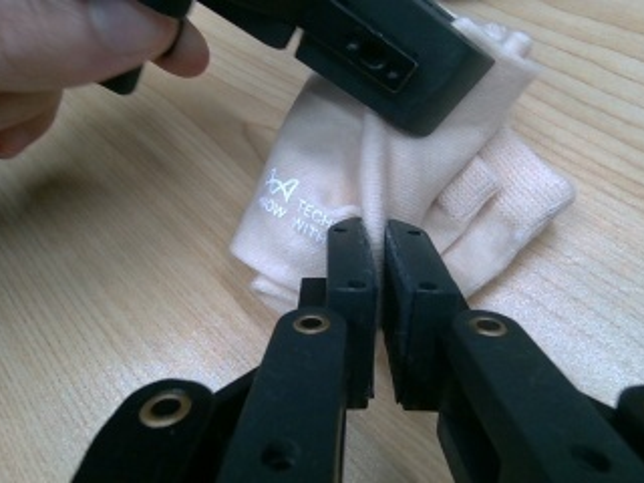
[request] If you measured straight from point column 174, row 170 to point column 329, row 220 with a ruler, what would you get in centimetres? Number only.
[reply] 8.0
[request] which is nearer, point column 274, row 218 or point column 115, row 51
[reply] point column 115, row 51
[request] Compute the depth of point column 208, row 310 in camera coordinates. (Unit: centimetres) Number only.
[reply] 12.6
[request] What's the range from the camera to point column 174, row 170 in centimetres? Number only.
[reply] 15.5
[request] please estimate depth for point column 97, row 238
(Unit: centimetres) Number only.
[reply] 14.7
[request] From this vantage point, how far off is point column 536, row 238 in centimetres? Number only.
[reply] 11.6
[request] What's the camera's distance to point column 329, row 220 in centimetres? Number only.
[reply] 9.9
[request] how far point column 115, row 51 from point column 274, row 218
(Unit: centimetres) Number only.
[reply] 4.5
